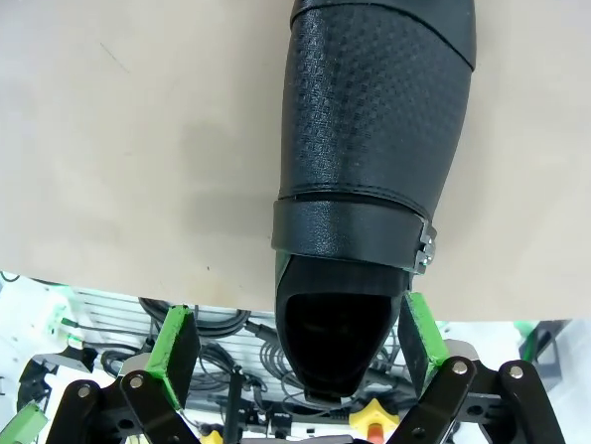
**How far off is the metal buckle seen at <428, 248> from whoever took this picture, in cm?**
15.1

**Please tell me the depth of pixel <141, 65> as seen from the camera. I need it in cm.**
17.8

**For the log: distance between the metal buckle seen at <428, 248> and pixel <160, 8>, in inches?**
7.1

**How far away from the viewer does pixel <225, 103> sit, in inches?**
7.6

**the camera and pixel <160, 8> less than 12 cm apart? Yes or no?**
No

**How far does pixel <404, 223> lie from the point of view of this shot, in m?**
0.134

